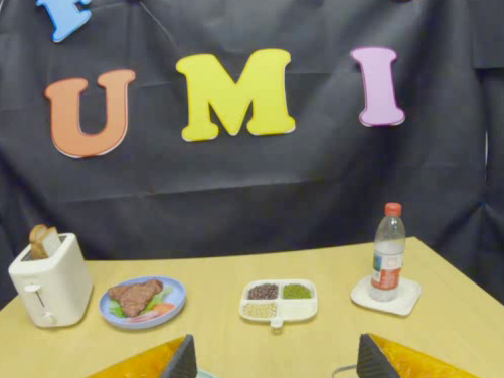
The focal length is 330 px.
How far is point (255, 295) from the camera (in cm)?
68.1
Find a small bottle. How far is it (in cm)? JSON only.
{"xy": [389, 240], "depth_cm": 60.6}
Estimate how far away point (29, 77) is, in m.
0.76
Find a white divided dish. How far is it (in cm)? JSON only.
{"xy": [296, 311], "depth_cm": 61.2}
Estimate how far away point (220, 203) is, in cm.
101.7
